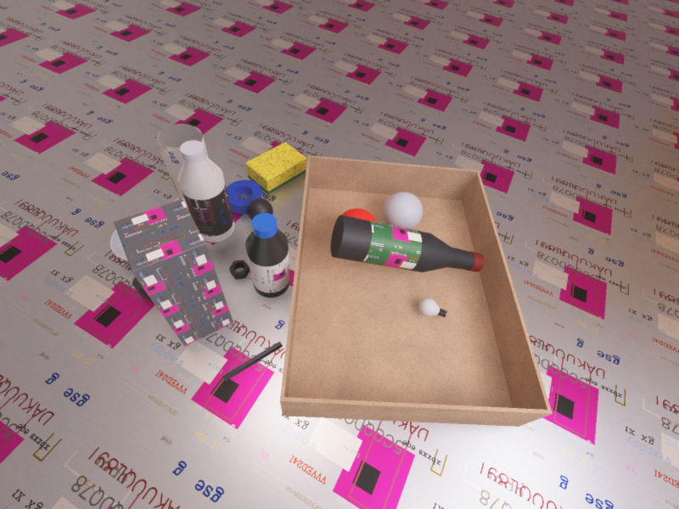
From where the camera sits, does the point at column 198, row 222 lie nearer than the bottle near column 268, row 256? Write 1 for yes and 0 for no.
0
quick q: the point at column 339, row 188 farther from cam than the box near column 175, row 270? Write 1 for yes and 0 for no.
1
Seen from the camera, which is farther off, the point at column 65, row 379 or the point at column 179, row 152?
the point at column 179, row 152
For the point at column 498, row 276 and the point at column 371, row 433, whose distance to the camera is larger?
the point at column 498, row 276
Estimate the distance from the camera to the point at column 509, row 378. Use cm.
47.6 cm
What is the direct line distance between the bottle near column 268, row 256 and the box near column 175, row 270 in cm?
12.0 cm
